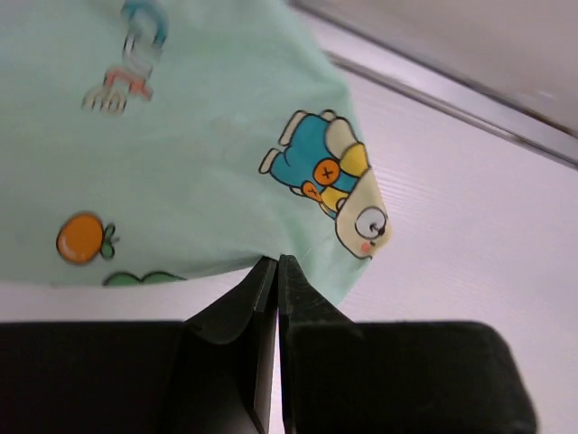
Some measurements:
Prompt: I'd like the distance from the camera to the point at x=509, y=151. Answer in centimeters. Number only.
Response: 31.6

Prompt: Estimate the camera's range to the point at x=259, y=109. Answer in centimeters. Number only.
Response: 23.7

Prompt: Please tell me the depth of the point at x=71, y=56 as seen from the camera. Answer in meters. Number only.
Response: 0.210

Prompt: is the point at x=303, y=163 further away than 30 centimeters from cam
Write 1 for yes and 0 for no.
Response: 0

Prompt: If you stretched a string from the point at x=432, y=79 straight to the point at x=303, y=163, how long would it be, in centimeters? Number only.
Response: 13.8

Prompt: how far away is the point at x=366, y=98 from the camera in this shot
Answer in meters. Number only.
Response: 0.272

